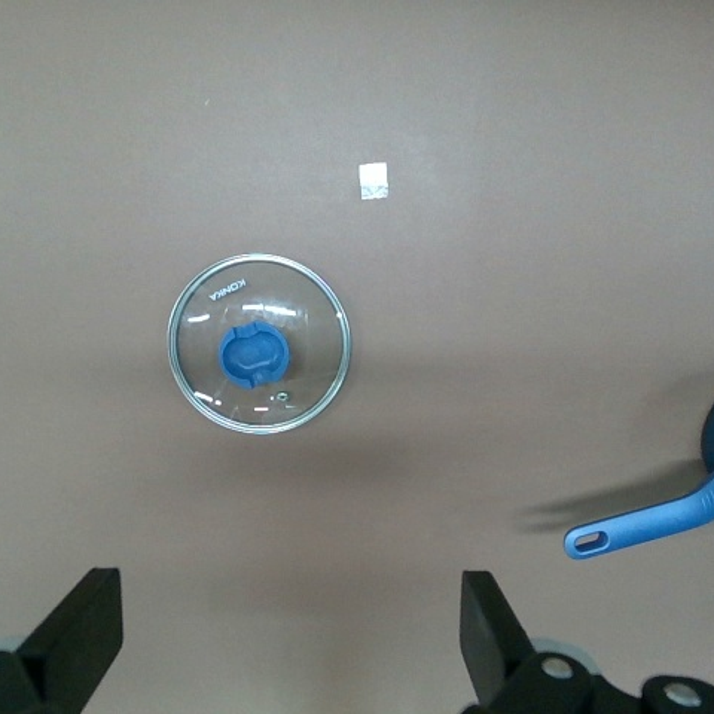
<question>Estimate the left/right move needed to align the gripper with the lid @ (261, 366). Roughly is fine. Tell me briefly.</question>
<answer>Estimate: 50 mm to the left.</answer>
<question>Still short of the lid @ (261, 366) after the jaws advance 200 mm straight ahead? Yes or no?</question>
<answer>Yes</answer>
